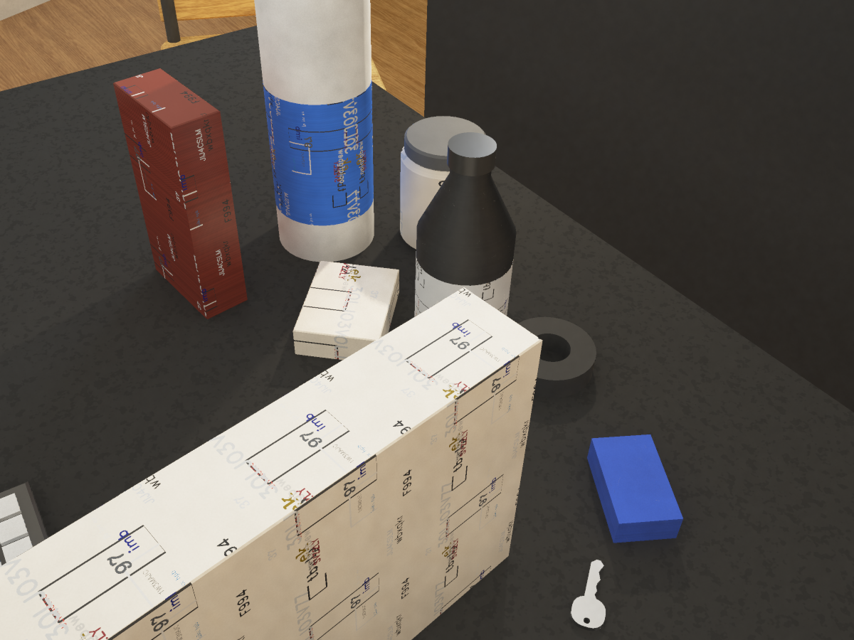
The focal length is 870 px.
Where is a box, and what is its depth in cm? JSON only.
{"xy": [345, 309], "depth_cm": 69.5}
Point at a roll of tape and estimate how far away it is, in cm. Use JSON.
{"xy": [568, 348], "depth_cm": 68.5}
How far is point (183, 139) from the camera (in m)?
0.614
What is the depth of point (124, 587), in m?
0.326
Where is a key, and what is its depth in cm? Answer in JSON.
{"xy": [589, 602], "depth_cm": 53.4}
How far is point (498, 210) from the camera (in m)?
0.553
